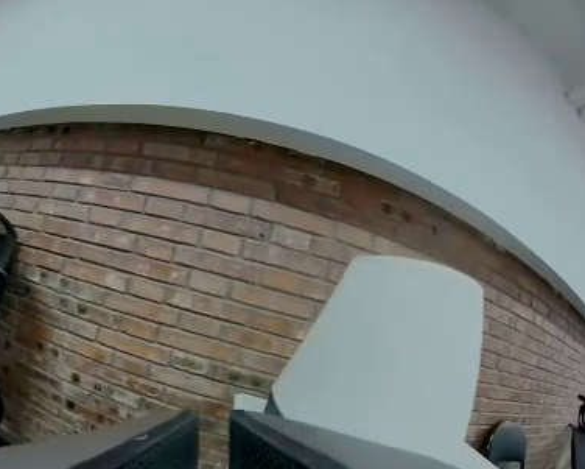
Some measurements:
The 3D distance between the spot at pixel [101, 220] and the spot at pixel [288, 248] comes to 56 centimetres.
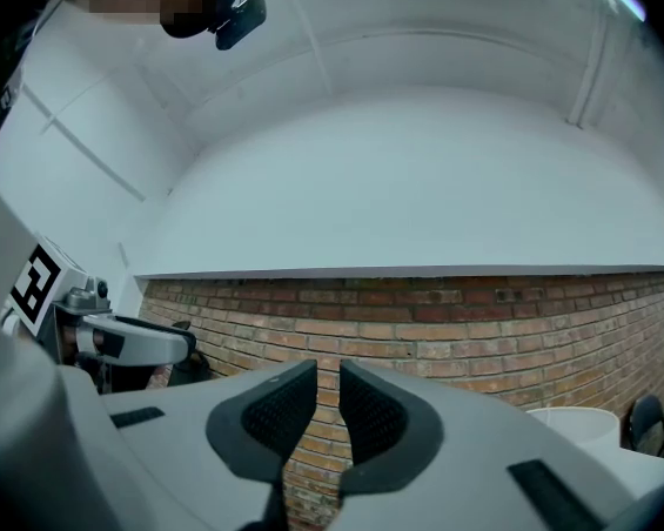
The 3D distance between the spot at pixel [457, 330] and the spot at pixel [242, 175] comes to 134 centimetres.
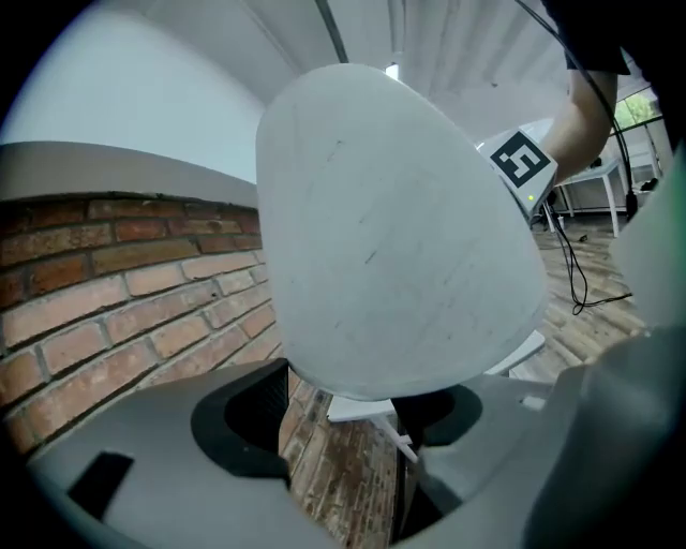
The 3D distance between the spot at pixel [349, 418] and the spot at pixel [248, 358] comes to 31 centimetres.
